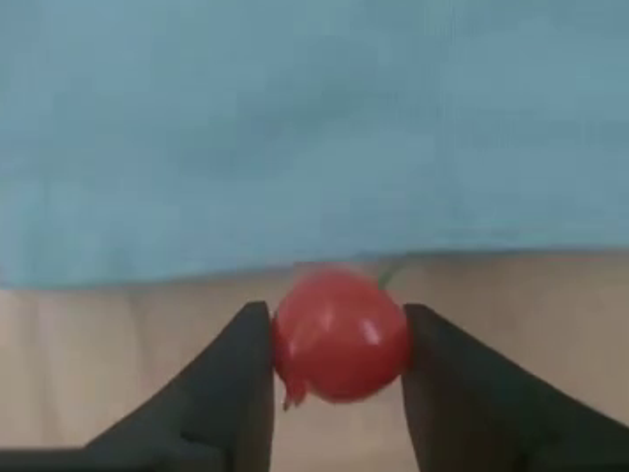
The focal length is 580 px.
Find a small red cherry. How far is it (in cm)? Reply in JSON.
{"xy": [341, 336], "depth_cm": 9.7}
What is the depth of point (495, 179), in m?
0.120
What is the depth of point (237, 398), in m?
0.068
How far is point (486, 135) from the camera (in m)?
0.119
